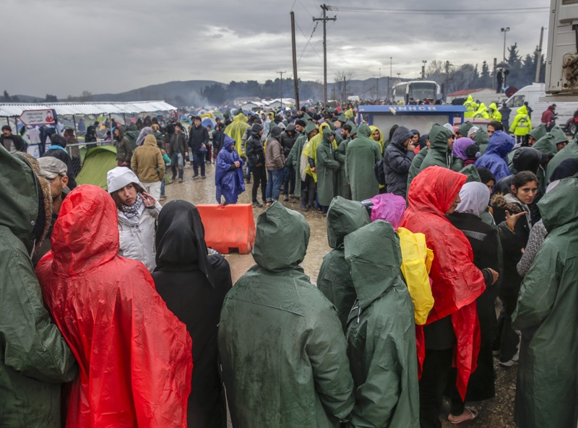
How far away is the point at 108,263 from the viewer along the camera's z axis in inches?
82.8

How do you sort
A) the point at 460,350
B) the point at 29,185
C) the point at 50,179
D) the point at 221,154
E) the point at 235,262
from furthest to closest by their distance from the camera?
the point at 221,154 > the point at 235,262 > the point at 50,179 > the point at 460,350 > the point at 29,185

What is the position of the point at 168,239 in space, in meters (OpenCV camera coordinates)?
(-0.71, 0.15, 2.59)

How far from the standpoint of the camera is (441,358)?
10.9ft

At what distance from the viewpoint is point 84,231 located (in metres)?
2.06

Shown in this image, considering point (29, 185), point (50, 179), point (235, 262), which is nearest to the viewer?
point (29, 185)

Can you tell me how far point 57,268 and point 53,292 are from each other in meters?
0.11

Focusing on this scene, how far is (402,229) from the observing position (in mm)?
3008

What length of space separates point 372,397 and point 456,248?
4.45 ft

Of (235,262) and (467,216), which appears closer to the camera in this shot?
(467,216)

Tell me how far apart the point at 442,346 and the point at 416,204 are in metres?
1.08

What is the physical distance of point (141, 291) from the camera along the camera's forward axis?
2.08m

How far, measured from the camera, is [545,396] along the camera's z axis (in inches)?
118

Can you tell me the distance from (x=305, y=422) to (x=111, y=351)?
987mm

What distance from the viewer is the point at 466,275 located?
3.08m

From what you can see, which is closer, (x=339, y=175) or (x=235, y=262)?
(x=235, y=262)

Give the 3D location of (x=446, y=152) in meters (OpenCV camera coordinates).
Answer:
(2.44, -0.95, 6.81)

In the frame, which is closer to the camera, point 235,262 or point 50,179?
point 50,179

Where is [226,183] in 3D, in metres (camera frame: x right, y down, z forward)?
(-1.31, -0.63, 9.23)

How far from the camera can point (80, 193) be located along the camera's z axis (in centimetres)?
215

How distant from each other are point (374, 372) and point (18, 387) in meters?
1.64

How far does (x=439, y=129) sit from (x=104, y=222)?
18.4 feet

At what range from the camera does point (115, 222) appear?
2238mm
